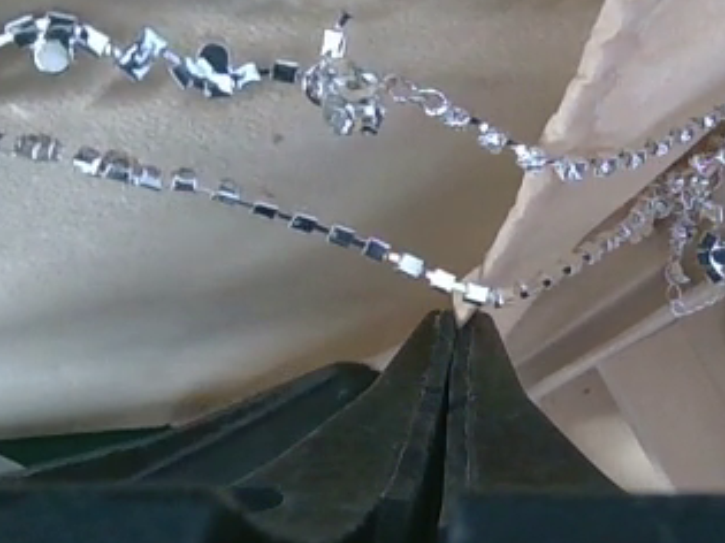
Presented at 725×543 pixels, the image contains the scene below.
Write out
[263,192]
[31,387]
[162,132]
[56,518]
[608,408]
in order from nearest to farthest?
[56,518] < [162,132] < [263,192] < [31,387] < [608,408]

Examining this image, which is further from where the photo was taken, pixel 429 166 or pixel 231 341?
pixel 231 341

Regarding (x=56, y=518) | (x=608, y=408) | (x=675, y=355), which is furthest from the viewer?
(x=608, y=408)

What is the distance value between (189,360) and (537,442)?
0.123 m

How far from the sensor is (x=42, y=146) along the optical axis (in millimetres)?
113

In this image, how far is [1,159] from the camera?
0.381 feet

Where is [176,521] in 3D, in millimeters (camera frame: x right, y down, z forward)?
(-7, 9, 35)

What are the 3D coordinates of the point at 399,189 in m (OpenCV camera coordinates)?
(0.006, -0.013, 0.147)

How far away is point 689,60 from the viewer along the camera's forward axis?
4.36 inches

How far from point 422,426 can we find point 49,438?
15.7cm

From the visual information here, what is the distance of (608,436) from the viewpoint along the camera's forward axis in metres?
0.274

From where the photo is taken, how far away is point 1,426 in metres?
0.215

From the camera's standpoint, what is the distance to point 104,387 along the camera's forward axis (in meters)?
0.205

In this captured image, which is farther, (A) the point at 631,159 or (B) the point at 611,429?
(B) the point at 611,429

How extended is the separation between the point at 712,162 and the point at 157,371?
0.125 meters

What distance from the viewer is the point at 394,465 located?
0.086 m

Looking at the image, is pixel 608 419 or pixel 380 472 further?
pixel 608 419

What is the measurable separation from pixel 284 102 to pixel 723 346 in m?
0.155

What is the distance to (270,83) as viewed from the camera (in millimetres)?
113

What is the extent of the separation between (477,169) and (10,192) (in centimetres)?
6.8

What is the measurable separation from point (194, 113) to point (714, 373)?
6.59 inches

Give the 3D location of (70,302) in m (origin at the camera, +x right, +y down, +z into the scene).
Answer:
(-0.049, 0.005, 0.161)

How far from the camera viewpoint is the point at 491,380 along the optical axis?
0.110 m
